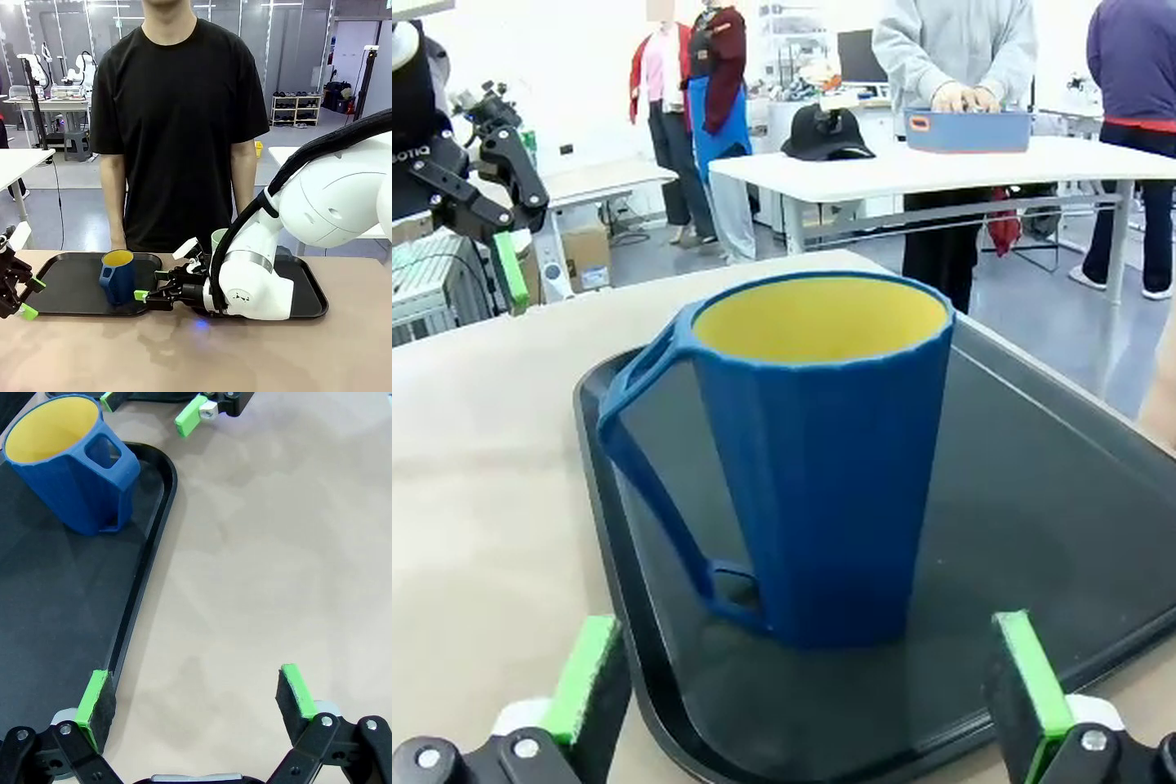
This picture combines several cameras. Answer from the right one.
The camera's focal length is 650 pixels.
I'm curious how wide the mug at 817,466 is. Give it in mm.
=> 101
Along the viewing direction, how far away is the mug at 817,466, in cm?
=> 17.1
